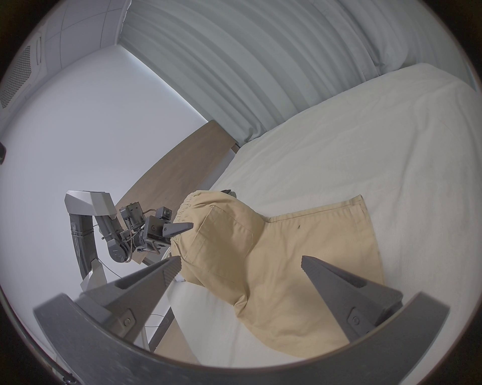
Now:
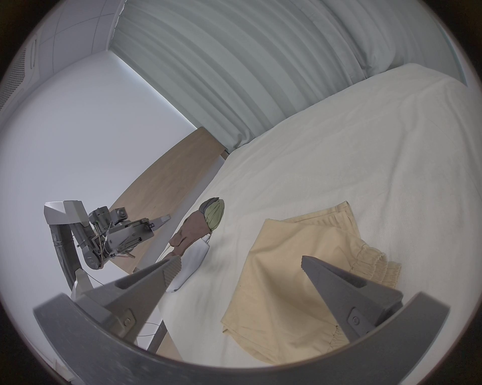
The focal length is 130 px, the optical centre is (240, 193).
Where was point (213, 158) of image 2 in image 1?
[224, 151]
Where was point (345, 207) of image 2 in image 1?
[359, 200]
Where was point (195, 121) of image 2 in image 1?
[207, 114]
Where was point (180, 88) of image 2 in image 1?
[192, 81]
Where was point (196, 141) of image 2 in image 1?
[207, 134]
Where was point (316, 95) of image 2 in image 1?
[329, 91]
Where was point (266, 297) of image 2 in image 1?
[281, 286]
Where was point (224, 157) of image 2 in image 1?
[234, 150]
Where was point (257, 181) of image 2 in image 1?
[270, 174]
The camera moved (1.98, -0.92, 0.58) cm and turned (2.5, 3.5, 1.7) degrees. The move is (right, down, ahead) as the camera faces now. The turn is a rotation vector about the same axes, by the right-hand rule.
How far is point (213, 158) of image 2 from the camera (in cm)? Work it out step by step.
Same point in image 1: (224, 151)
Lens distortion: small
Without the rotation = (224, 151) rotated by (-2.5, -3.5, -1.7) degrees = (215, 157)
Disparity in x = 215 − 213 = 2 px, too small to triangulate
Depth ≈ 134.0 cm
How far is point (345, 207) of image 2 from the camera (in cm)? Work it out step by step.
Same point in image 1: (359, 200)
Lens distortion: too large to triangulate
Depth ≈ 19.5 cm
